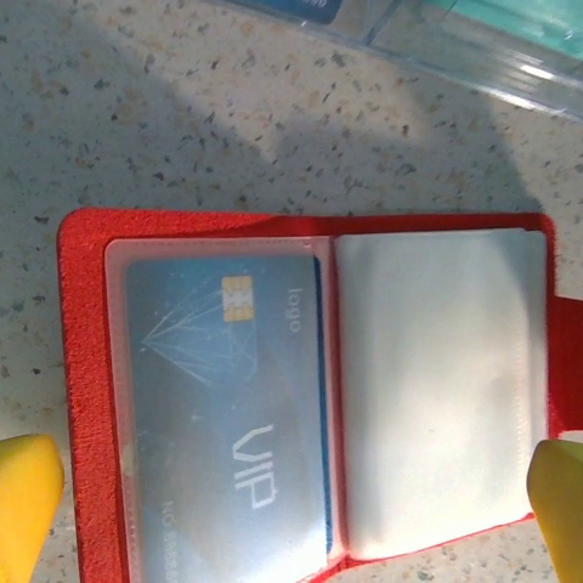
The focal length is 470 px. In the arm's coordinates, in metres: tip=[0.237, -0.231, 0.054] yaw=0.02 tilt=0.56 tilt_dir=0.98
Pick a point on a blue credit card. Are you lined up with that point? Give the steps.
Blue credit card: pixel (226, 328)
Going straight down, the gripper lands at: (257, 426)
Gap right in the image ≈ -0.007 m
Gap up in the image ≈ 0.025 m
Image right, in the arm's axes = (cos(yaw), sin(yaw)) = (cos(0.02), sin(0.02)) = (1.000, 0.020)
Image up, in the arm's axes = (-sin(yaw), cos(yaw)) = (-0.020, 1.000)
Move = gap right * image right + gap up * image up = -0.007 * (1.000, 0.020) + 0.025 * (-0.020, 1.000) = (-0.007, 0.025) m
Target = tip + move = (0.237, -0.231) + (-0.007, 0.025) = (0.230, -0.206) m
Distance to move = sqrt((-0.007)^2 + 0.025^2) = 0.026 m
Lined up (within 0.02 m)? 0.026 >= 0.02, so no
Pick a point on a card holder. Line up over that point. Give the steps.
Card holder: pixel (430, 434)
Going straight down, the gripper lands at: (257, 426)
Gap right in the image ≈ 0.058 m
Gap up in the image ≈ -0.010 m
Image right, in the arm's axes = (cos(yaw), sin(yaw)) = (cos(0.02), sin(0.02)) = (1.000, 0.020)
Image up, in the arm's axes = (-sin(yaw), cos(yaw)) = (-0.020, 1.000)
Move = gap right * image right + gap up * image up = 0.058 * (1.000, 0.020) + (-0.010) * (-0.020, 1.000) = (0.058, -0.009) m
Target = tip + move = (0.237, -0.231) + (0.058, -0.009) = (0.295, -0.240) m
Distance to move = sqrt(0.058^2 + (-0.009)^2) = 0.059 m
Lined up before the move (within 0.02 m)? 0.059 >= 0.02, so no
